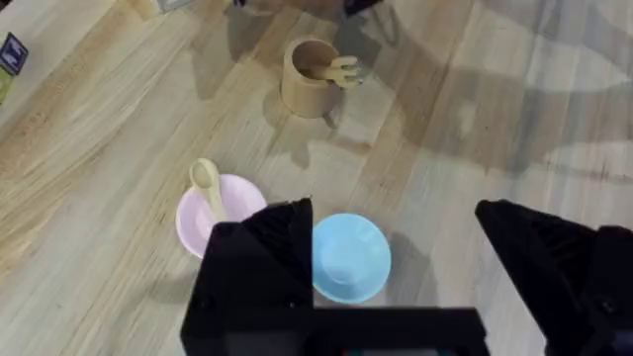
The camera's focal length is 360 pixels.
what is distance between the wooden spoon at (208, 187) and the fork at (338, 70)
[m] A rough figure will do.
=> approx 0.16 metres
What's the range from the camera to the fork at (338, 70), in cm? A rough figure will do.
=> About 33 centimetres from the camera.
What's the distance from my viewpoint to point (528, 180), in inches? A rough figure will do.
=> Maybe 15 inches.
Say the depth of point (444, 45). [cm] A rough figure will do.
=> It's 43 centimetres away.
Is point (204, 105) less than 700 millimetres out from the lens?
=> Yep
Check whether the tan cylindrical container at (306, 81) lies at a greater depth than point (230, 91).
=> Nope
